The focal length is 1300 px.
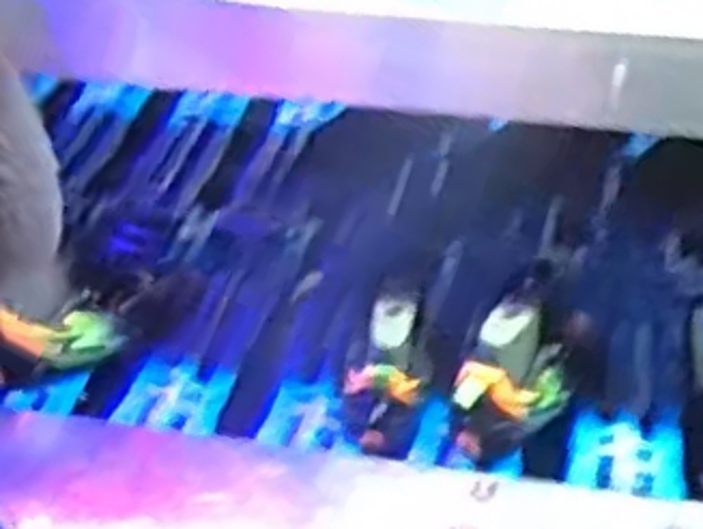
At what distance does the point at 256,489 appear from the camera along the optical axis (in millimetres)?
1052

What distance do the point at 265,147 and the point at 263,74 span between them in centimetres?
21.2

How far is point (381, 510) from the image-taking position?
3.424 feet

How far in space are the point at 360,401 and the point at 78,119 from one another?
74.3 cm

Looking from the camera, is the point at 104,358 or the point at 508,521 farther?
the point at 104,358

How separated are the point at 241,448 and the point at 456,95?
668mm

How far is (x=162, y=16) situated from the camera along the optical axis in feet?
4.349

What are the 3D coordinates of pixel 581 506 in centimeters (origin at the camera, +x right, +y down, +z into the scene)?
(18.8, 19.8, 105.6)

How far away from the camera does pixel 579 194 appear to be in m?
1.585

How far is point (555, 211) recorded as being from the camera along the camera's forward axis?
1.557m

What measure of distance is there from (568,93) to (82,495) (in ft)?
3.014

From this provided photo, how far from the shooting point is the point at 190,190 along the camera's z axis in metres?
1.674

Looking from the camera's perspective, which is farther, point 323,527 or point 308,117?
point 308,117

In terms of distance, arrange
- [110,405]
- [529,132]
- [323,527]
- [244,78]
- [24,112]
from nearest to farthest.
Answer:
[24,112] < [323,527] < [110,405] < [244,78] < [529,132]

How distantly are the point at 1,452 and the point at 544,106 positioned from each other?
882 mm

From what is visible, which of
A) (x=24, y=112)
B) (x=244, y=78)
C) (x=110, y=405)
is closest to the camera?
(x=24, y=112)

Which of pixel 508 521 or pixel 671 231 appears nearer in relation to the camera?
pixel 508 521

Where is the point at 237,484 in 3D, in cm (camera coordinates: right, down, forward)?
(-9.4, 18.2, 106.1)

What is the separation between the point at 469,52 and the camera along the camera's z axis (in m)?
1.659

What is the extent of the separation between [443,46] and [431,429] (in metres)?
0.589

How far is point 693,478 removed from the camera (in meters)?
1.162

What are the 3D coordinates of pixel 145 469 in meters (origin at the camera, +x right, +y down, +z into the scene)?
(-0.181, 0.180, 1.123)

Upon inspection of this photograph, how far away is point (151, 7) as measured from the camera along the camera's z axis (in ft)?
4.271
